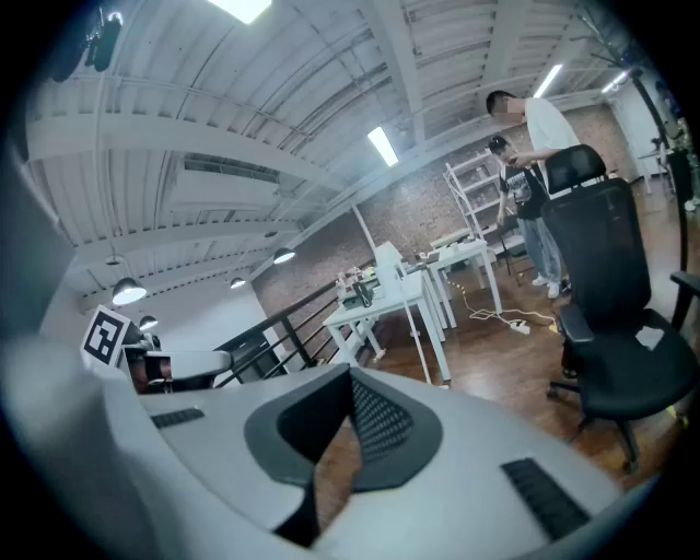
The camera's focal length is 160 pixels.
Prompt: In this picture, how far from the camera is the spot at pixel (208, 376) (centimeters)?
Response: 14.8 centimeters

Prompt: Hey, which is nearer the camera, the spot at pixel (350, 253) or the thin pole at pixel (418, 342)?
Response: the thin pole at pixel (418, 342)

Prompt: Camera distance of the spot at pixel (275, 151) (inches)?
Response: 71.4 inches

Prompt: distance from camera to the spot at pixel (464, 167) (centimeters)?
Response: 245.0 centimeters

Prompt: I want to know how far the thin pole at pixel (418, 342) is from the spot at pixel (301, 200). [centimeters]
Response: 341.8 centimeters

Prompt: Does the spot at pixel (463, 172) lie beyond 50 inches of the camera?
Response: yep

